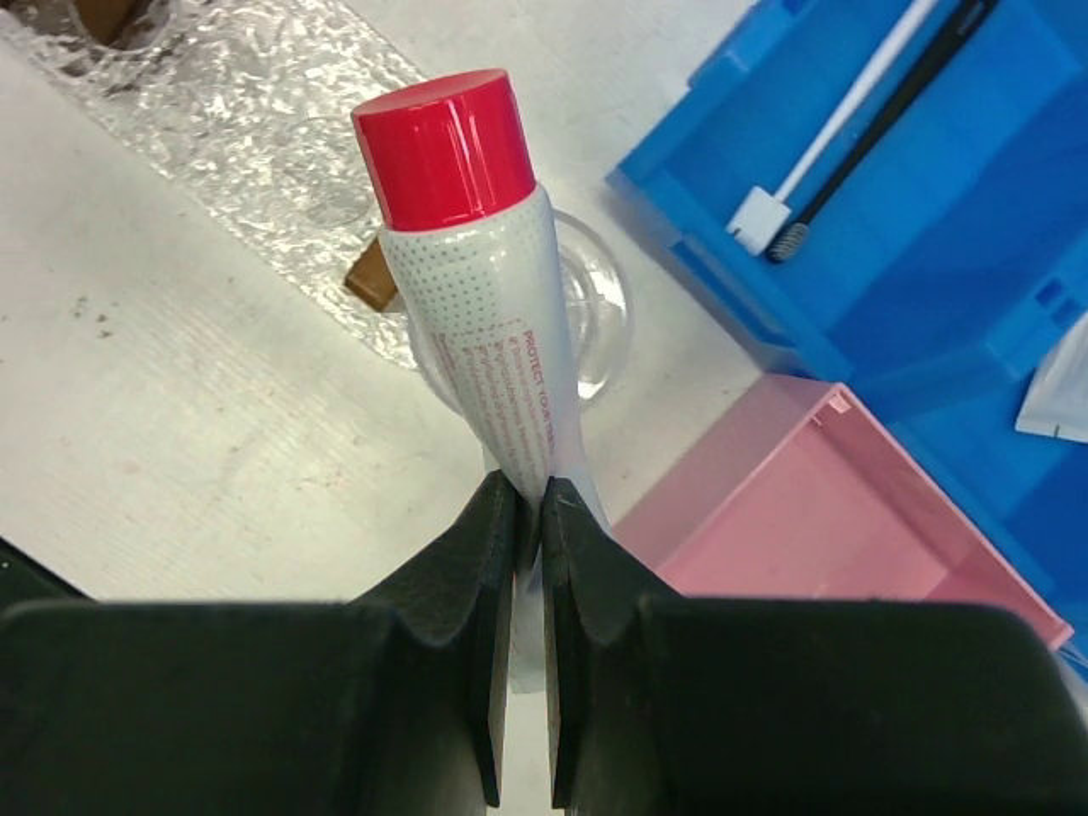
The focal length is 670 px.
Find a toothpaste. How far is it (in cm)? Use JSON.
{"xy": [485, 357], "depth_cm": 11.6}
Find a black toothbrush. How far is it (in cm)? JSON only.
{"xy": [893, 106], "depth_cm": 33.1}
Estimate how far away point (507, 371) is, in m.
0.118
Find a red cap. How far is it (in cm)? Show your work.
Pixel: (439, 143)
Opposite edges: (369, 174), (521, 131)
Apparent size = sqrt((521 - 369)^2 + (174 - 131)^2) = 158 px
Actual size ≈ 2.5 cm
Depth = focal length * actual size / apparent size = 670 * 2.5 / 158 = 10.6 cm
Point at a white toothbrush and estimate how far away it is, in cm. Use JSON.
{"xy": [833, 128], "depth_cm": 32.8}
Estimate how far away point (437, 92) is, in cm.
10.2
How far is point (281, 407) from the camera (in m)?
0.333
